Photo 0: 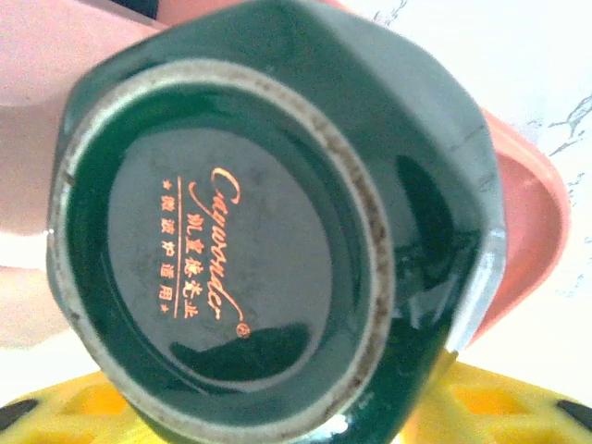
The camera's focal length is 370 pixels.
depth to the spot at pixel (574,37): 4.7 inches
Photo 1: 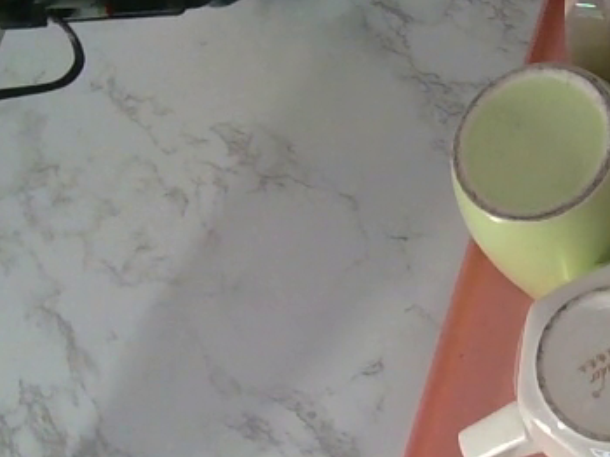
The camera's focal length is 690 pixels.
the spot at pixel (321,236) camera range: 15.6 inches
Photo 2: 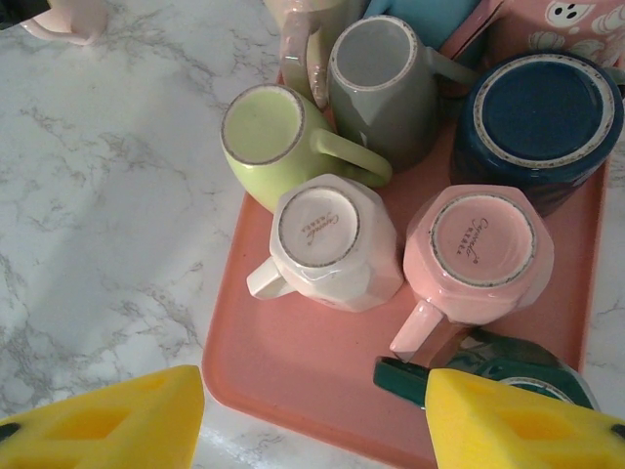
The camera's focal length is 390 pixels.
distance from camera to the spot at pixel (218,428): 12.5 inches
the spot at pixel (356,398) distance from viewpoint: 11.4 inches
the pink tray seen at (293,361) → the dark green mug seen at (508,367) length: 7.0 inches
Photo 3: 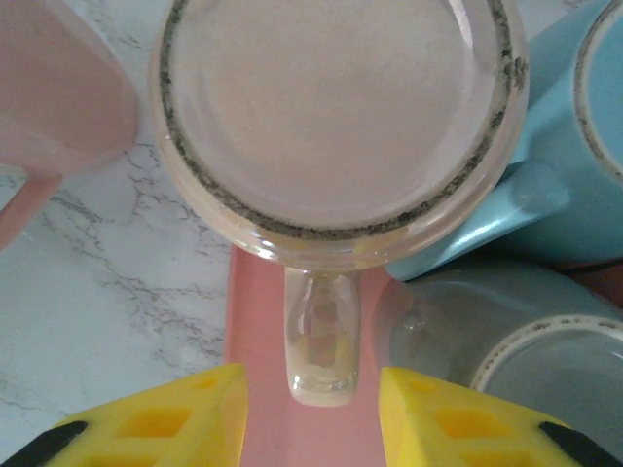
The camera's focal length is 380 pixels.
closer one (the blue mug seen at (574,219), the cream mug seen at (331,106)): the cream mug
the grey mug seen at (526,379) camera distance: 3.4 inches
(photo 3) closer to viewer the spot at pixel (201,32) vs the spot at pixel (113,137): the spot at pixel (201,32)
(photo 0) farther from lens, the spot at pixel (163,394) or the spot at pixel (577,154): the spot at pixel (577,154)
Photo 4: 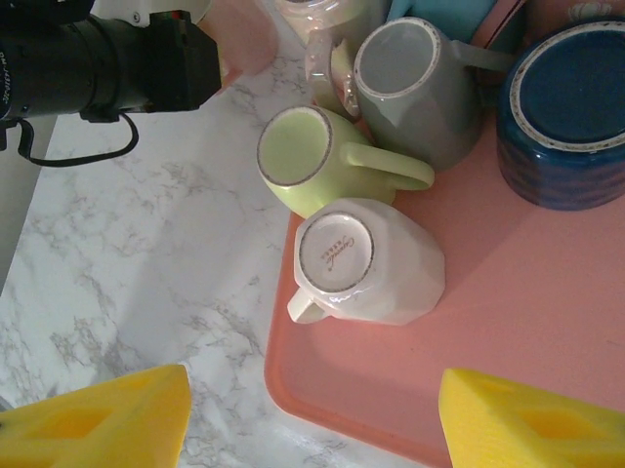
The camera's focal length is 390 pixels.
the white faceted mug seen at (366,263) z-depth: 8.0 inches
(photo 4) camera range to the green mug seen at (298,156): 9.7 inches
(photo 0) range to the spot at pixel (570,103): 4.8 inches
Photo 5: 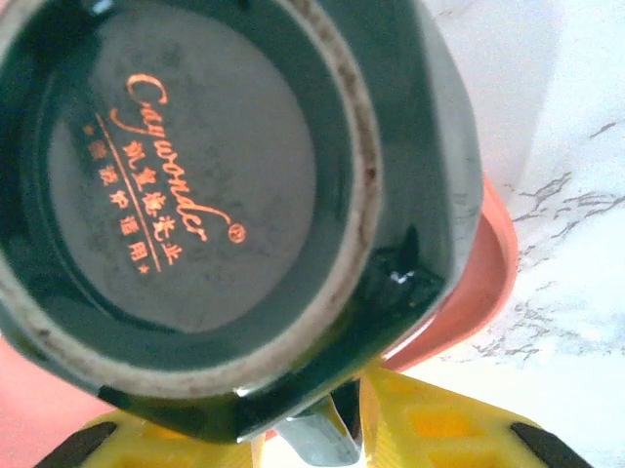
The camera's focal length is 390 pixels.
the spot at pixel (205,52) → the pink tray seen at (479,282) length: 4.7 inches
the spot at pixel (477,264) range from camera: 5.5 inches
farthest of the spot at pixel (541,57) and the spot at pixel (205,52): the spot at pixel (541,57)
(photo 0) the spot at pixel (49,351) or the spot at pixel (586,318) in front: the spot at pixel (586,318)
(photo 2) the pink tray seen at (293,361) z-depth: 12.1 inches
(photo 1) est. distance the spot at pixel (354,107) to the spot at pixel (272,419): 7.3 inches
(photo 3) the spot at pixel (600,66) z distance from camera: 3.3 inches
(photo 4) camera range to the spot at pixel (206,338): 15.4 inches
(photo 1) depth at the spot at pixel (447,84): 14.9 inches
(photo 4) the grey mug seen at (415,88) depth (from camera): 8.6 inches
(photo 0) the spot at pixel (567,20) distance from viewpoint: 4.7 inches
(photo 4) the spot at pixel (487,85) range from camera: 10.3 inches
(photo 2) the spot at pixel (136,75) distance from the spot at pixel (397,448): 17.8 inches
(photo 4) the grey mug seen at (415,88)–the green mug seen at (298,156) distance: 3.2 inches
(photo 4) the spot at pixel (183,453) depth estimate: 14.9 inches
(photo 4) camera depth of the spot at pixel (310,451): 12.5 inches
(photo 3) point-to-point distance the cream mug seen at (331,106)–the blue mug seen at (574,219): 2.8 inches
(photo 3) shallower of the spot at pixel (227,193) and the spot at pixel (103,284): the spot at pixel (227,193)
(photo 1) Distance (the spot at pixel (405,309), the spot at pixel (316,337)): 2.2 inches
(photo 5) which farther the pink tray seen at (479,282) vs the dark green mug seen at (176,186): the pink tray
